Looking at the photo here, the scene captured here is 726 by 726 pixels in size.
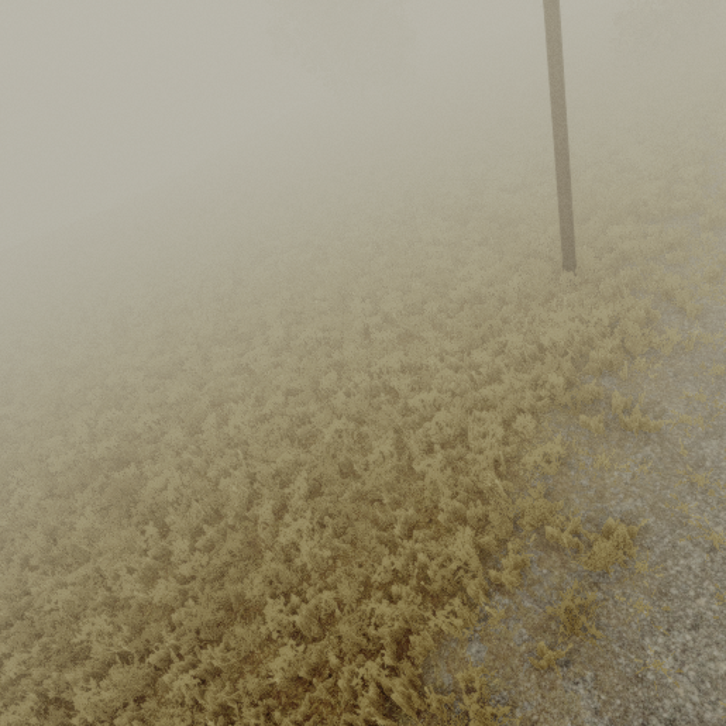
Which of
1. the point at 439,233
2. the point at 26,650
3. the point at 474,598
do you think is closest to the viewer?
the point at 474,598

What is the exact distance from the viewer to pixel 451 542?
6171 mm

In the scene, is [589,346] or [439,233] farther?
[439,233]

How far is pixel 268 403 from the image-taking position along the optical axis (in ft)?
32.3

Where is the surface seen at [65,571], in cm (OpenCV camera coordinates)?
(-558, 395, 855)

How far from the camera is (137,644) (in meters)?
6.40

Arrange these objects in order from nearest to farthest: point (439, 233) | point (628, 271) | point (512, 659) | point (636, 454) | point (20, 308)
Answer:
point (512, 659), point (636, 454), point (628, 271), point (439, 233), point (20, 308)

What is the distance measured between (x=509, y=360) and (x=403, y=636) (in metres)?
5.33

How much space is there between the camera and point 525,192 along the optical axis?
1574cm

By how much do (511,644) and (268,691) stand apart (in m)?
3.18

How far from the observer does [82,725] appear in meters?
5.99

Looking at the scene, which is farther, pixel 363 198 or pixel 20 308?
pixel 20 308

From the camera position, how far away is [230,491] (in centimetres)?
838

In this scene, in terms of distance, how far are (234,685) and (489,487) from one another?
14.7 ft

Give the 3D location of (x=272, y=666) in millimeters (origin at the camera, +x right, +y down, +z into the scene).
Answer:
(-1126, 3824, 5525)

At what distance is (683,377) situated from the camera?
7.19 metres

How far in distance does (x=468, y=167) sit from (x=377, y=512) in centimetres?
1600

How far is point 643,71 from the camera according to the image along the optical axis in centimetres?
2233

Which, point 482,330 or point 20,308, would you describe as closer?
point 482,330

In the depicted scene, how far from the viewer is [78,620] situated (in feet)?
24.0

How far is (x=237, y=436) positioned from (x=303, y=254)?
884cm
